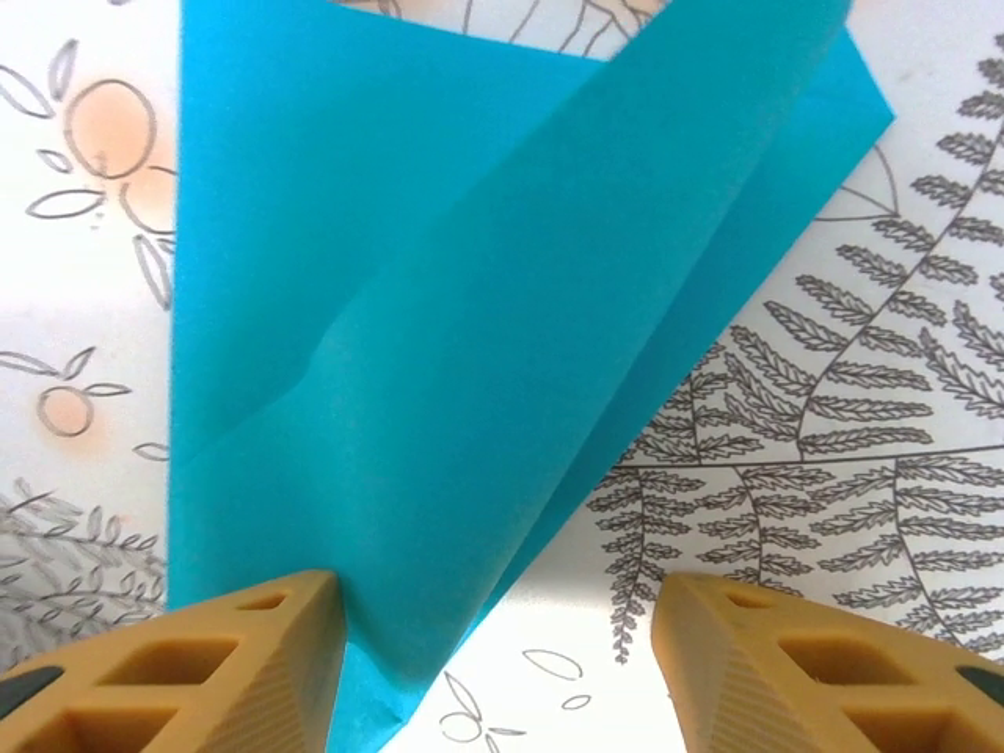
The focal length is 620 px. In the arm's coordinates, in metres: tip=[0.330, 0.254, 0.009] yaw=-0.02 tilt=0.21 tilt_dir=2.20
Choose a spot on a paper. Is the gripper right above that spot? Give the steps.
Paper: pixel (472, 314)
Where the gripper would land: (507, 600)
Gap right in the picture ~ -0.004 m
Gap up in the picture ~ 0.045 m
Picture right, in the arm's axes = (cos(yaw), sin(yaw)) = (cos(-0.02), sin(-0.02)) = (1.000, -0.020)
Picture up, in the arm's axes = (-sin(yaw), cos(yaw)) = (0.020, 1.000)
Move = gap right * picture right + gap up * picture up = -0.004 * (1.000, -0.020) + 0.045 * (0.020, 1.000) = (-0.003, 0.045) m
Target = tip + move = (0.330, 0.254) + (-0.003, 0.045) = (0.327, 0.299) m
Length of the move = sqrt((-0.003)**2 + 0.045**2) = 0.045 m
Lined up (within 0.02 m)? 0.045 >= 0.02, so no
